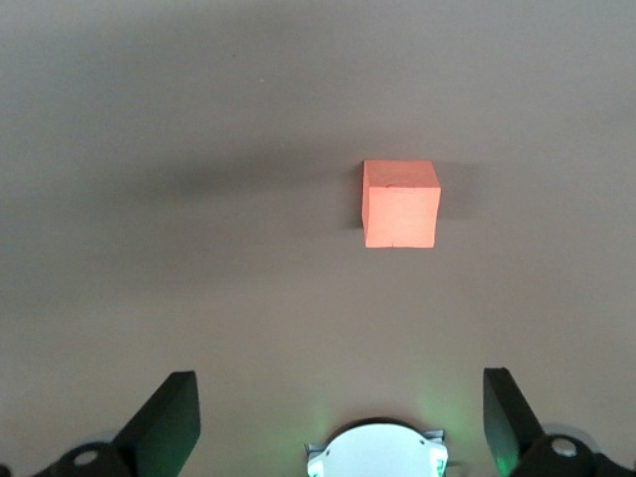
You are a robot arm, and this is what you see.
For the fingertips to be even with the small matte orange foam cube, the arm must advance 10 in.
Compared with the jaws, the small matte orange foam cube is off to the right.
